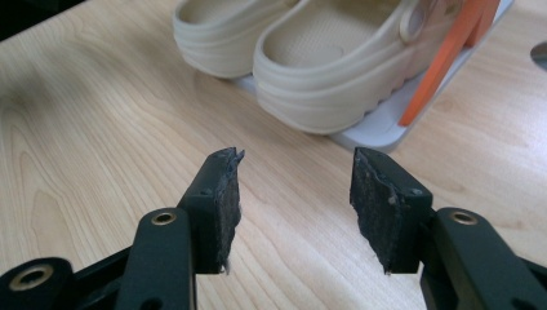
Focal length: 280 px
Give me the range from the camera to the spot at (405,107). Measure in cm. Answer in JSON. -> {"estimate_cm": 20.7}
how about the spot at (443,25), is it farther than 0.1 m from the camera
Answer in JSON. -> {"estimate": true}
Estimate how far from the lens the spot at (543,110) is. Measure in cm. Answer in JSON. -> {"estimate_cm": 20.3}
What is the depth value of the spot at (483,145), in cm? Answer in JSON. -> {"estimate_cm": 19.4}
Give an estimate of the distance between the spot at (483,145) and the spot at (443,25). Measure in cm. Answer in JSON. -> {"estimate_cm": 9.0}
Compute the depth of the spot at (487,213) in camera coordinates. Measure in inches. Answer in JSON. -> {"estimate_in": 6.6}
